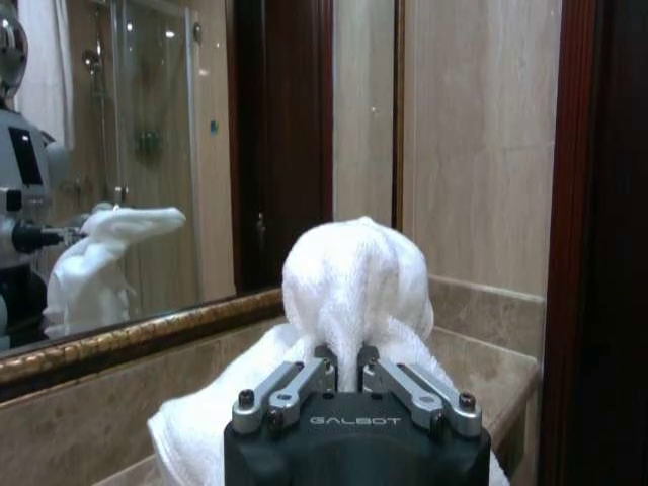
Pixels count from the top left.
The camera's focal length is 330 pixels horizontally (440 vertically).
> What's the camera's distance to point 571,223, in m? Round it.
~0.76 metres
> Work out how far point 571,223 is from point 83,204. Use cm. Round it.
~257 centimetres
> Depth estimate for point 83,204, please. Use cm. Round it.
~215 centimetres
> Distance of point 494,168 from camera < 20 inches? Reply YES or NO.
NO
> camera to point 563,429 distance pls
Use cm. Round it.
~79 centimetres
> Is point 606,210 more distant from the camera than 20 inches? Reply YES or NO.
YES
